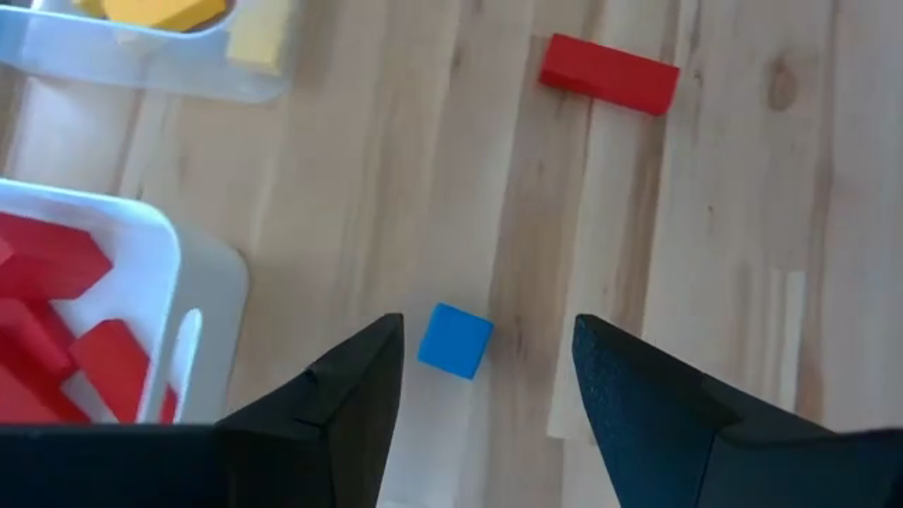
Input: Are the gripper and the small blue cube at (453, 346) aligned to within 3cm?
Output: no
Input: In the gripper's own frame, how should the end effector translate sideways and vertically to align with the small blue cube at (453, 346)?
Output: left 11mm; down 64mm
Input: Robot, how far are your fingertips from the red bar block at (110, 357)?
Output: approx. 234mm
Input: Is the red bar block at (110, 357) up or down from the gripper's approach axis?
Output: down
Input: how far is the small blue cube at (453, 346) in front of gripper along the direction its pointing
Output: approx. 102mm
